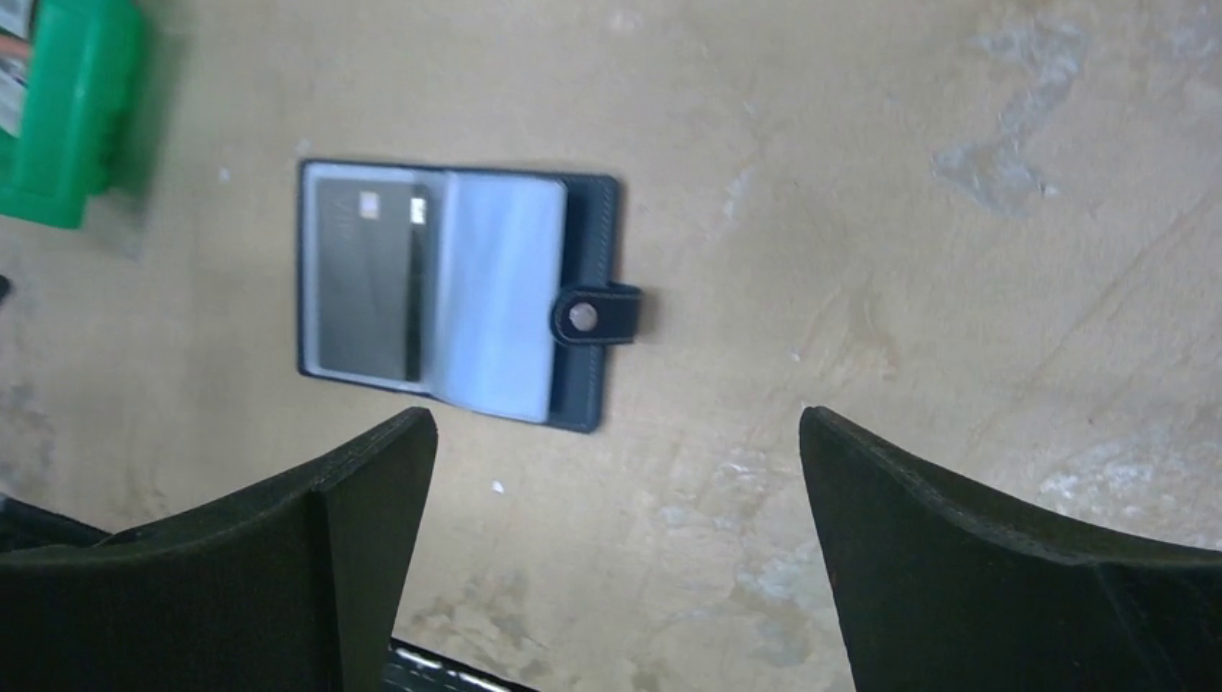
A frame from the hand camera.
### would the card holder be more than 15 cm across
no

